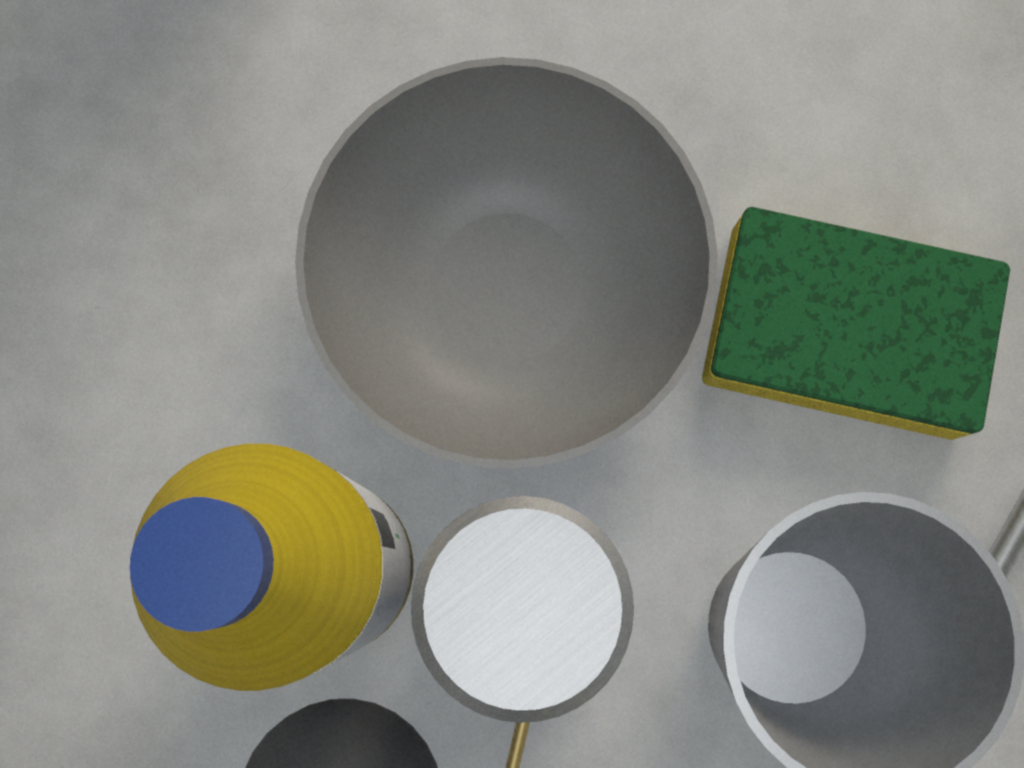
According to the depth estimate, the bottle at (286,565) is 303 mm from the camera.
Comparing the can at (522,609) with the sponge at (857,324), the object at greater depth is the sponge.
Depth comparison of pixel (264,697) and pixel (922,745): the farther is pixel (264,697).
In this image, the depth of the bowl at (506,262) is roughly 496 mm.
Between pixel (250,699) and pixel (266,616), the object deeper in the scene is pixel (250,699).
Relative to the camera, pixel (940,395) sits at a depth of 464 mm.
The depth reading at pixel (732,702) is 474 mm.
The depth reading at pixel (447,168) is 492 mm.
